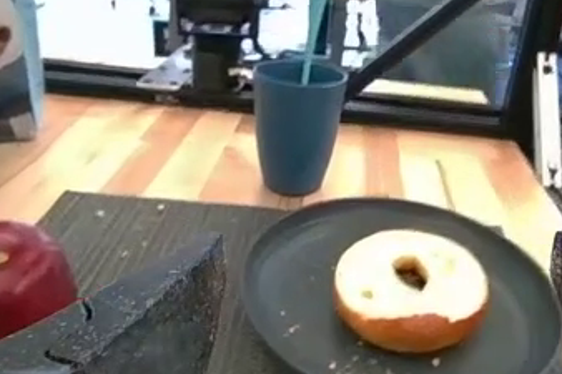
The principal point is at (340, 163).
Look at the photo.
x, y, z in inches of the bagel relative to the camera (x right, y down, z forward)?
(1.3, 2.8, 12.7)
